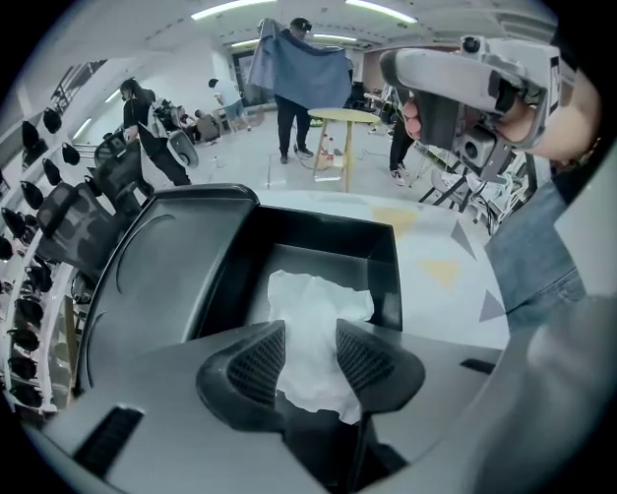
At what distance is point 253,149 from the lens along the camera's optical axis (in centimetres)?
228.7

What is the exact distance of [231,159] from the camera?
211.3cm

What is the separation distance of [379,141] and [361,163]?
4.388ft

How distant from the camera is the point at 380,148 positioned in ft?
7.530

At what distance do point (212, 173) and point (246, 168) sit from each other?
0.591 m

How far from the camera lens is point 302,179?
5.496ft

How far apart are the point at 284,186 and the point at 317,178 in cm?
39.5

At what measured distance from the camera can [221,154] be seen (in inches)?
89.77

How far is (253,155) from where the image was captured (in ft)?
6.979

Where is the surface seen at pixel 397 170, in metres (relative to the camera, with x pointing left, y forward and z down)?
(-1.216, 1.735, -1.053)

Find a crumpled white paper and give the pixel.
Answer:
(317, 318)

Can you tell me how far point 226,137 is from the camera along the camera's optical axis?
2898mm

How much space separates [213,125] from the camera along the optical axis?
2.692 m

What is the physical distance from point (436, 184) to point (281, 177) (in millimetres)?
1590

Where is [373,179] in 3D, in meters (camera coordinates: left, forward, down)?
(-0.819, 1.696, -0.855)
